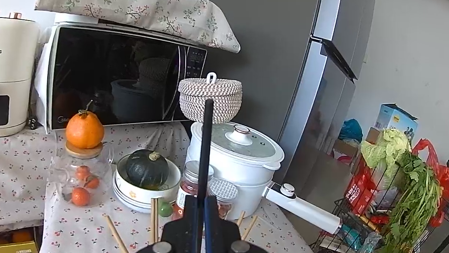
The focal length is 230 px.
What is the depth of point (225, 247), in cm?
7.9
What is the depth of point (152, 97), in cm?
63.7
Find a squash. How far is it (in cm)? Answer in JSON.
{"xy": [146, 168], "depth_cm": 48.3}
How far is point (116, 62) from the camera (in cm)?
50.7
